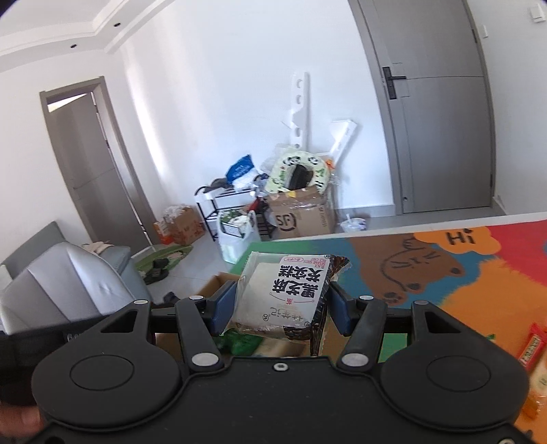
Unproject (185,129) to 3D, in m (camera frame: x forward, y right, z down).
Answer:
(2.072, -0.849, -0.861)

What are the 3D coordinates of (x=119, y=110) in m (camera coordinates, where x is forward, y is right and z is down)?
(2.070, -1.661, -1.184)

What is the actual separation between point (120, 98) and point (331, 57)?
209.6 cm

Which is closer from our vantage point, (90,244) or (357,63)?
(357,63)

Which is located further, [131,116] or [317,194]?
[131,116]

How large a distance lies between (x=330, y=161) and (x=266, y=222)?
0.763 meters

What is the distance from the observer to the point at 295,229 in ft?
5.945

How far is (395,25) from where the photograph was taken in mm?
1155

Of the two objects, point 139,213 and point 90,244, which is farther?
point 139,213

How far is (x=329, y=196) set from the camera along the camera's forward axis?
5.745 feet

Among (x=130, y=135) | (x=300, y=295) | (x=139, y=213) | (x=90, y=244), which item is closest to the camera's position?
(x=300, y=295)

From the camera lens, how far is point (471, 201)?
5.060ft

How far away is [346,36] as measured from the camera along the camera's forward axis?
1308 mm

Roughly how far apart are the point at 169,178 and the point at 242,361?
266.9 centimetres

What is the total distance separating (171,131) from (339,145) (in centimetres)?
154.9

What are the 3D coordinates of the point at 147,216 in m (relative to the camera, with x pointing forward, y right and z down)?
(2.513, -1.437, -0.101)

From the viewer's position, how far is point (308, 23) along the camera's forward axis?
1333mm

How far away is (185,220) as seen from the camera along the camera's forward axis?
93.58 inches

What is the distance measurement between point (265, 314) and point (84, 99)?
2.952 metres

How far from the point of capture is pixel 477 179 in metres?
1.449

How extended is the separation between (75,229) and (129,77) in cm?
158.2

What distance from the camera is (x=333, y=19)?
4.161ft

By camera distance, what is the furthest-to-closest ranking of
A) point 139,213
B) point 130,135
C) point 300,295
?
point 139,213
point 130,135
point 300,295
